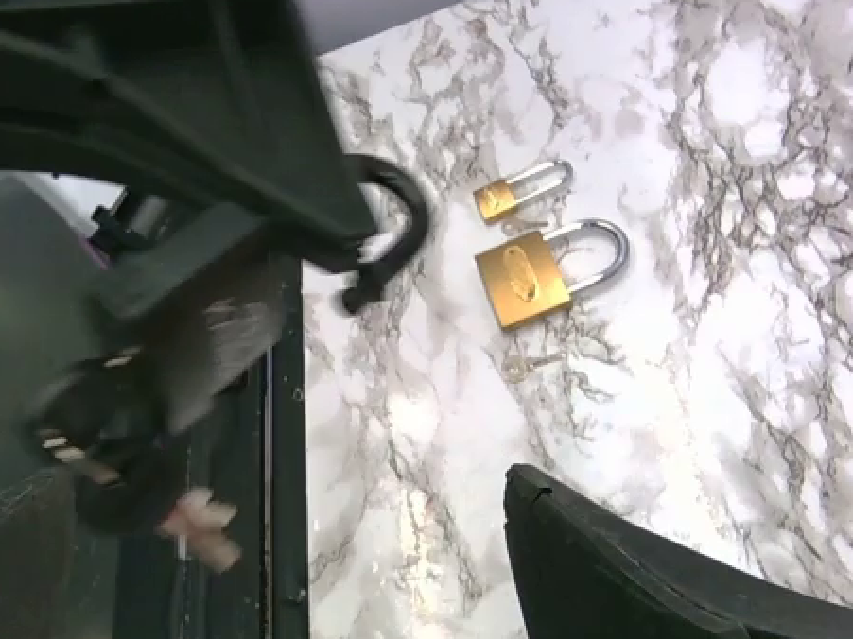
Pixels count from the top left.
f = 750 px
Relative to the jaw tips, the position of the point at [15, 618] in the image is lower.
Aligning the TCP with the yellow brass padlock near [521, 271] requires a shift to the right.
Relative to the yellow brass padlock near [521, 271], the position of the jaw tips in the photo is lower.
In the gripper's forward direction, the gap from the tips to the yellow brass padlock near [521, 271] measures 322 millimeters.
